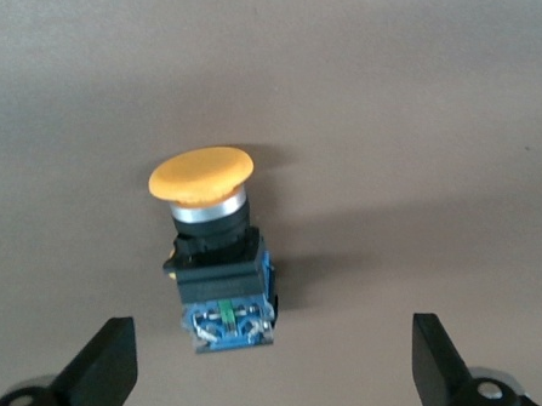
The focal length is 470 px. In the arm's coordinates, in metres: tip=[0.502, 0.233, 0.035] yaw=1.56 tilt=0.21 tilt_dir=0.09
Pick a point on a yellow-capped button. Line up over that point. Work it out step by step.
Yellow-capped button: pixel (199, 178)
Spot straight below the gripper: (281, 256)
Error right in the picture: about -0.028 m
Error up in the picture: about 0.049 m
Picture right, in the arm's axes = (cos(yaw), sin(yaw)) = (cos(1.56), sin(1.56)) = (0.011, 1.000)
Picture up, in the arm's axes = (-sin(yaw), cos(yaw)) = (-1.000, 0.011)
Move = error right * picture right + error up * picture up = -0.028 * (0.011, 1.000) + 0.049 * (-1.000, 0.011) = (-0.049, -0.027) m
Goal = tip + move = (0.502, 0.233) + (-0.049, -0.027) = (0.453, 0.206) m
Length of the move = sqrt((-0.049)^2 + (-0.027)^2) = 0.056 m
Lined up before the move (within 0.02 m)? 0.056 >= 0.02, so no
